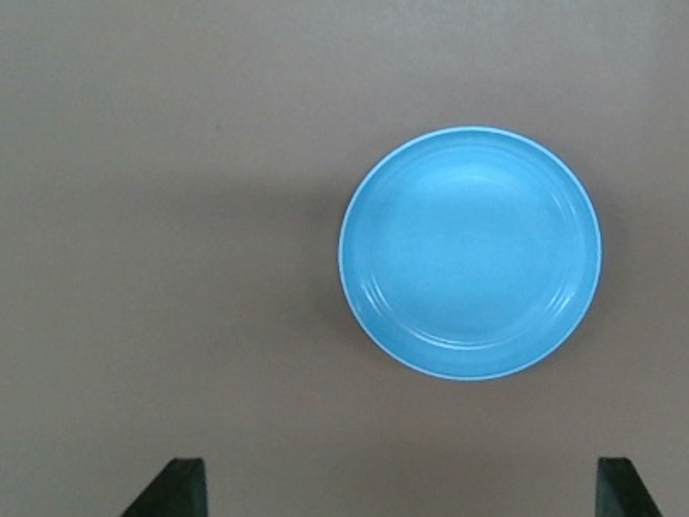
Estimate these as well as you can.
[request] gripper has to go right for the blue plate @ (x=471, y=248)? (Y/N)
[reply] Y
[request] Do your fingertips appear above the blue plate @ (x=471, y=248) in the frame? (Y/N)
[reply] N.
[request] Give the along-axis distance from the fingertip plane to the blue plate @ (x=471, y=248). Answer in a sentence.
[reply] Moving straight along its axis, the tool tip reaches the level of the blue plate @ (x=471, y=248) after 14in.
